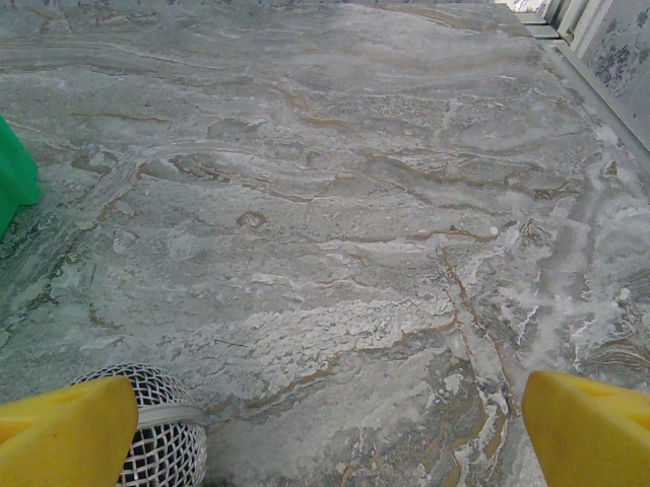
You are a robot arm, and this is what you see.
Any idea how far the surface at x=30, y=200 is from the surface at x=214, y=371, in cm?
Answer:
13.8 cm
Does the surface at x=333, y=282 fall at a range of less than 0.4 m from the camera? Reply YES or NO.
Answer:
YES
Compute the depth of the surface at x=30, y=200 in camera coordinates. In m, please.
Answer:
0.201 m
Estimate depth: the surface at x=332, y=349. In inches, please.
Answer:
6.4 in
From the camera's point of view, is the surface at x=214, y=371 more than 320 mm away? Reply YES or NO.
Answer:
NO
